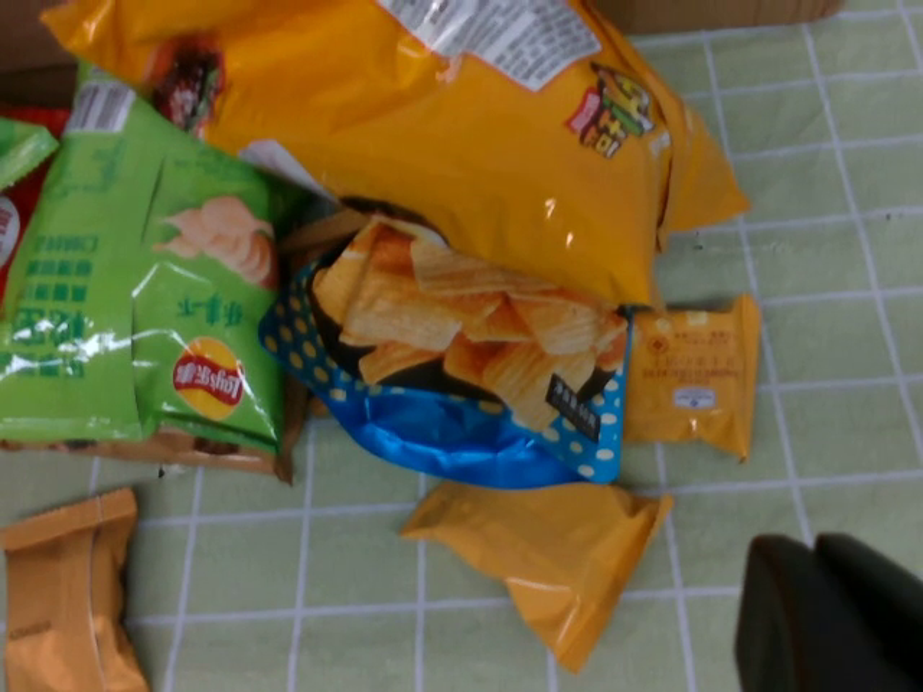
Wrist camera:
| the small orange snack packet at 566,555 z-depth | 304 mm |
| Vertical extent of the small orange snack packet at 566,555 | 26 mm |
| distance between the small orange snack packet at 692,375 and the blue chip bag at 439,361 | 102 mm |
